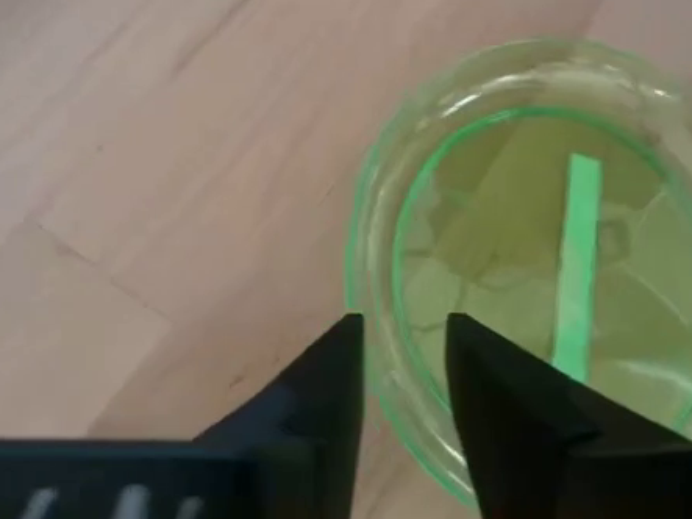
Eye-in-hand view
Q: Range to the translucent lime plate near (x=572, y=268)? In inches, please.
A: The translucent lime plate near (x=572, y=268) sits about 6.5 inches away.
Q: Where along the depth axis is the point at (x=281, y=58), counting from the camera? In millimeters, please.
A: It's roughly 157 millimeters from the lens.
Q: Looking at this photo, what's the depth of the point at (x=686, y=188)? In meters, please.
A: Approximately 0.180 meters.
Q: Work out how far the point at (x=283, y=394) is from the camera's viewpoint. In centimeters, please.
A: Around 7.0 centimeters.
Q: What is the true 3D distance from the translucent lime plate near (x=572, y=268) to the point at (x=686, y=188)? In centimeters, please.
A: Close to 5.9 centimeters.
